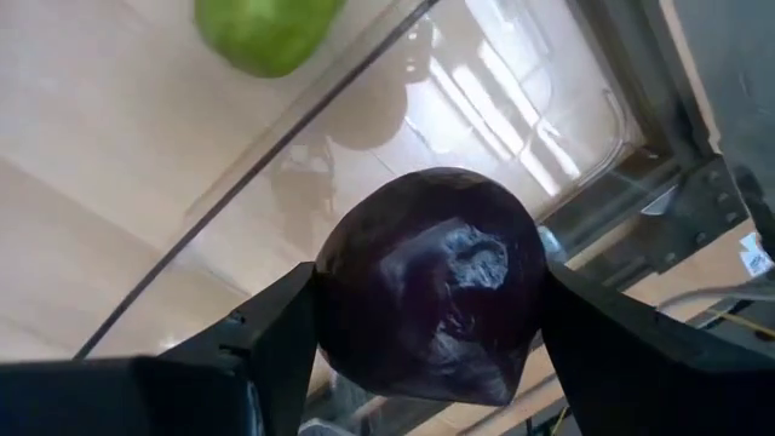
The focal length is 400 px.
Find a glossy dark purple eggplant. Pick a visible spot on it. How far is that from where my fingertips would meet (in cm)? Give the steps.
Where the fingertips would meet: at (424, 285), depth ≈ 10.9 cm
Glossy dark purple eggplant: at (431, 259), depth ≈ 8.5 cm
Ahead = object depth − fingertip depth = 8.5 − 10.9 = -2.4 cm
Right of the fingertips ≈ -0.1 cm
Down from the fingertips ≈ -1.0 cm
Distance = √(ahead² + right² + down²) = √((-2.4)² + (-0.1)² + (-1.0)²) = 2.6 cm
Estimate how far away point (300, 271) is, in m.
0.10
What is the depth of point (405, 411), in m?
0.30
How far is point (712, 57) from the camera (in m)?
0.21
